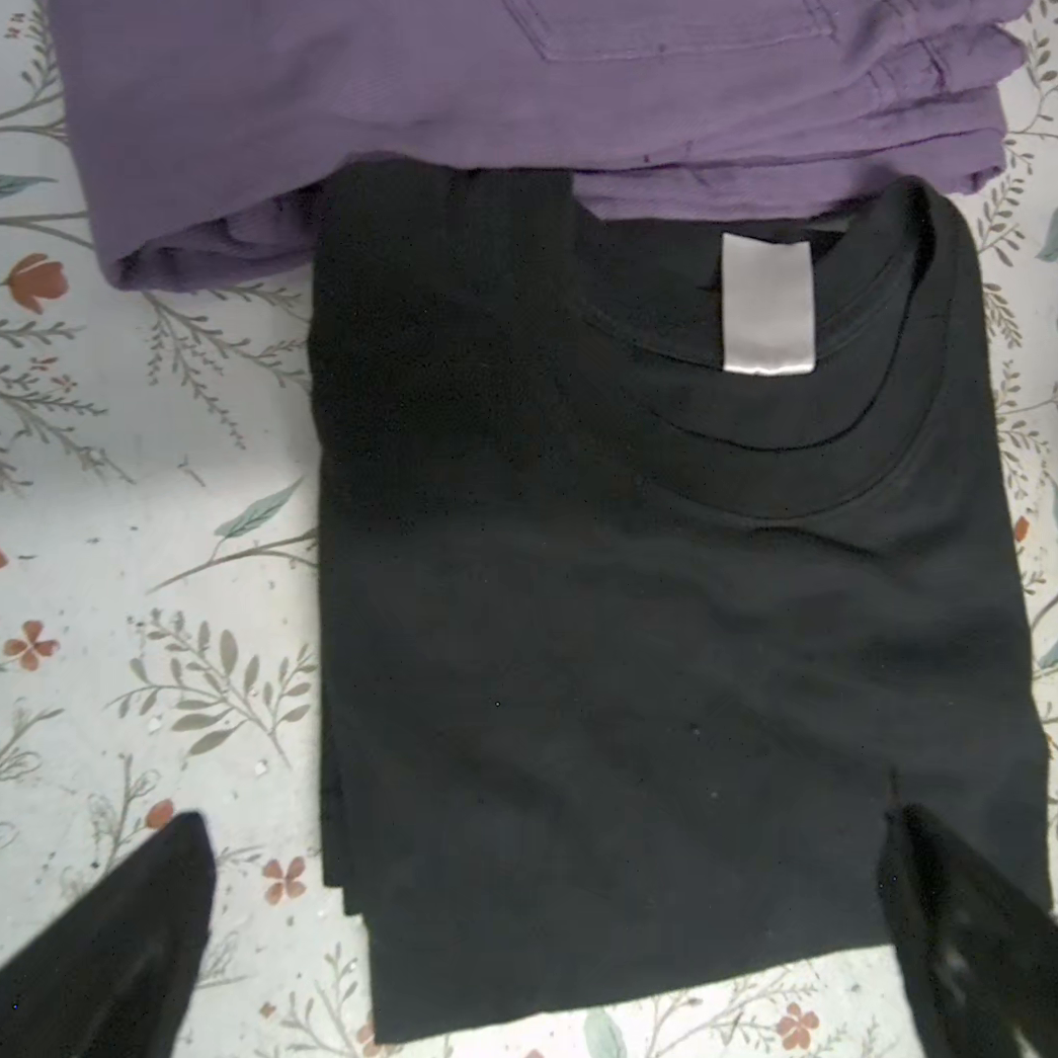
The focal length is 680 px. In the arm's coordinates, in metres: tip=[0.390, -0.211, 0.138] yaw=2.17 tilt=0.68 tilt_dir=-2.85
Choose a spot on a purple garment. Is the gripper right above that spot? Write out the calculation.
Purple garment: pixel (718, 30)
Spot straight below the gripper: (453, 719)
Gap right in the picture ≈ 0.086 m
Gap up in the picture ≈ 0.213 m
Picture right, in the arm's axes = (cos(yaw), sin(yaw)) = (cos(2.17), sin(2.17)) = (-0.564, 0.826)
Picture up, in the arm's axes = (-sin(yaw), cos(yaw)) = (-0.826, -0.564)
Move = gap right × picture right + gap up × picture up = 0.086 × (-0.564, 0.826) + 0.213 × (-0.826, -0.564) = (-0.224, -0.049) m
Goal = tip + move = (0.390, -0.211) + (-0.224, -0.049) = (0.166, -0.260) m
Length of the move = √((-0.224)² + (-0.049)²) = 0.229 m
Lined up (within 0.02 m)? 0.229 ≥ 0.02, so no
